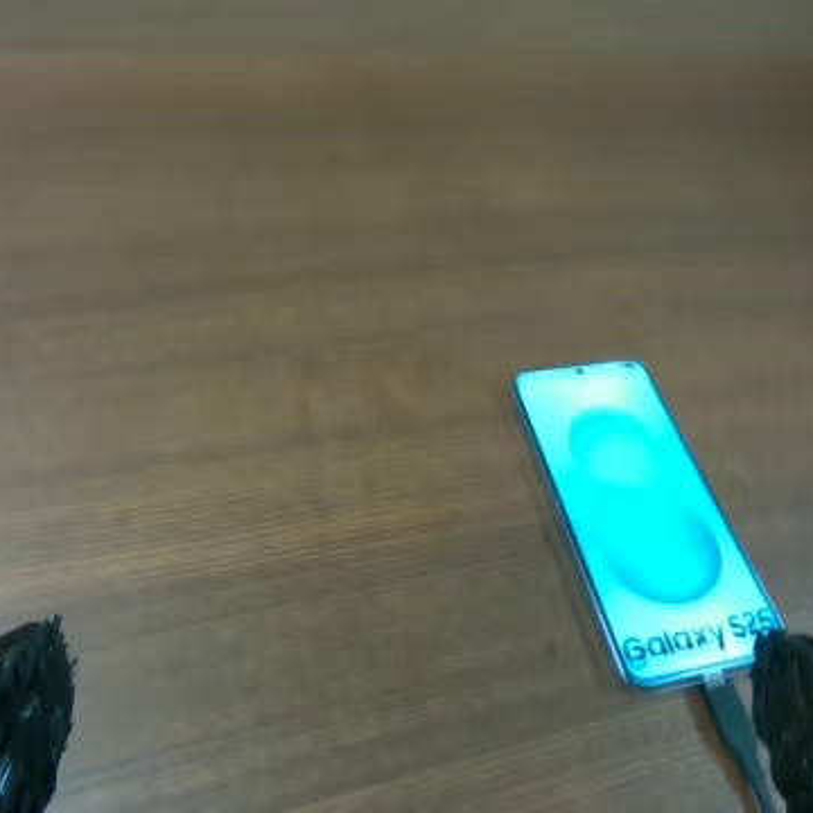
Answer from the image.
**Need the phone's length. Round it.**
15 cm.

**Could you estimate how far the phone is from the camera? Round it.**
29 cm.

